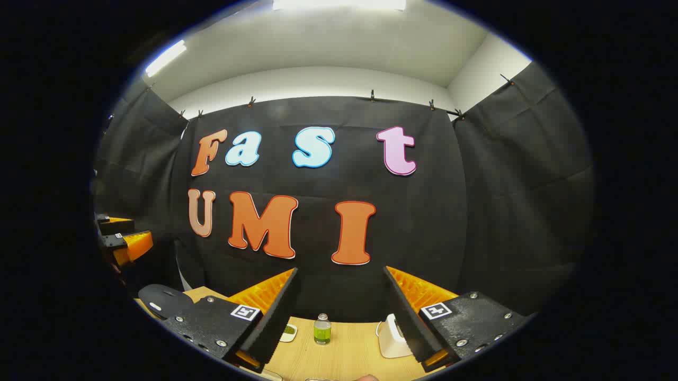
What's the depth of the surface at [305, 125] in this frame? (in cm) 80.6
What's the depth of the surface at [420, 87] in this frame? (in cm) 193.3
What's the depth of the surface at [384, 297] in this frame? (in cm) 61.4
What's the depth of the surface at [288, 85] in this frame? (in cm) 165.8
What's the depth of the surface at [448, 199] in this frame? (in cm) 72.4
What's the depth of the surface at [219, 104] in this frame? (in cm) 136.7
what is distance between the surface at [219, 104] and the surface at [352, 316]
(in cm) 251.0
